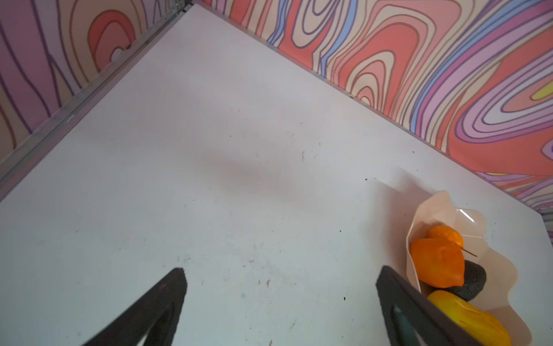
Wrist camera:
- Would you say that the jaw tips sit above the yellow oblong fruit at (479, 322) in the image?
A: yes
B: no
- A
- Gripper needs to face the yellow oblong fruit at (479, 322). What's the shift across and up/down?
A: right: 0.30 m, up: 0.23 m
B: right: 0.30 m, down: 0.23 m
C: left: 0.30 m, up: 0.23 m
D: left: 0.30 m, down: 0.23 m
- B
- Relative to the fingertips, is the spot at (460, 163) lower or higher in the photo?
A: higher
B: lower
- A
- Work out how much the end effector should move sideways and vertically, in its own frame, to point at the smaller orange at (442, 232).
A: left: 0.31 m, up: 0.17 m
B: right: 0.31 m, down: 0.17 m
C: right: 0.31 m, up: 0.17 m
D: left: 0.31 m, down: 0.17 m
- B
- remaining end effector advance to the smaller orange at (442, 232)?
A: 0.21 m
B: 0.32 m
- A
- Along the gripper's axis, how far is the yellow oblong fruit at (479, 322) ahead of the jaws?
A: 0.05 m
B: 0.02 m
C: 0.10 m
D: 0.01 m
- C
